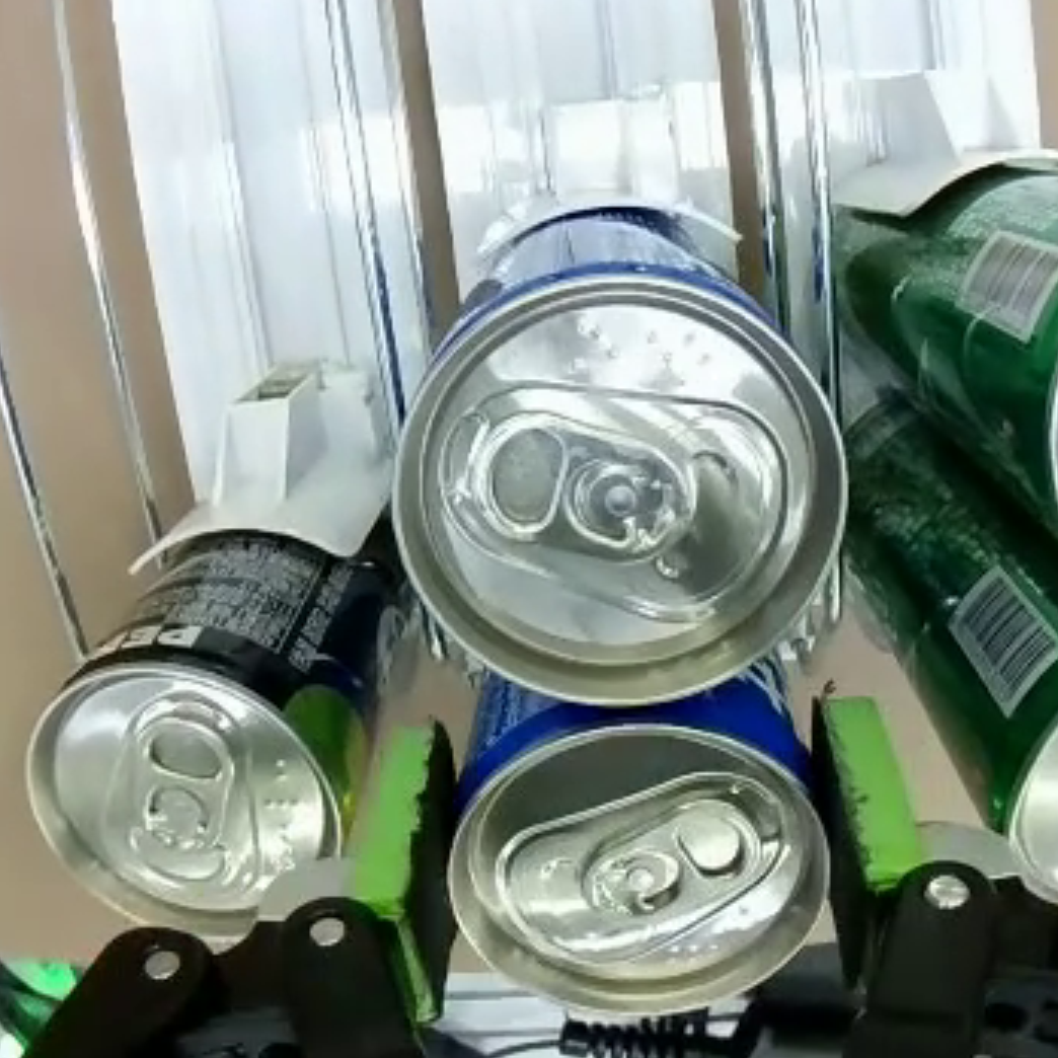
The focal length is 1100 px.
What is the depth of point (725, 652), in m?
0.130
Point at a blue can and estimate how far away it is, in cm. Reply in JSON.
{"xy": [621, 472], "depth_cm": 13.2}
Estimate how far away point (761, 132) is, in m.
0.239
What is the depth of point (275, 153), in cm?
24.0
